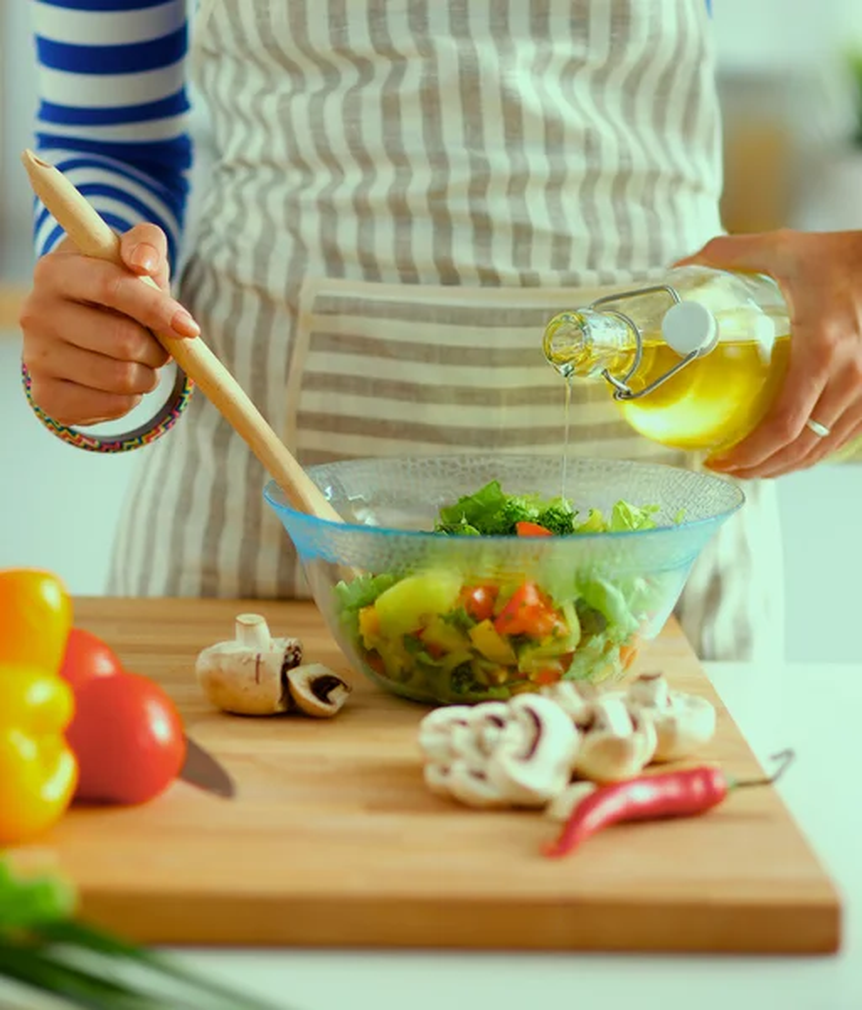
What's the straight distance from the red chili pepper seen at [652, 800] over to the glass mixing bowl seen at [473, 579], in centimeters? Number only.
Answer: 16.4
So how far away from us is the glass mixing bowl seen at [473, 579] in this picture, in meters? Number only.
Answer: 1.121
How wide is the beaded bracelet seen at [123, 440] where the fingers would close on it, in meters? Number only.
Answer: 0.076
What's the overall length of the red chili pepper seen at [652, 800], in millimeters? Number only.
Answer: 111
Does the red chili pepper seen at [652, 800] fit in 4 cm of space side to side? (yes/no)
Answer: yes
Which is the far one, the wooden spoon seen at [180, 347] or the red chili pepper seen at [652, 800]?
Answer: wooden spoon
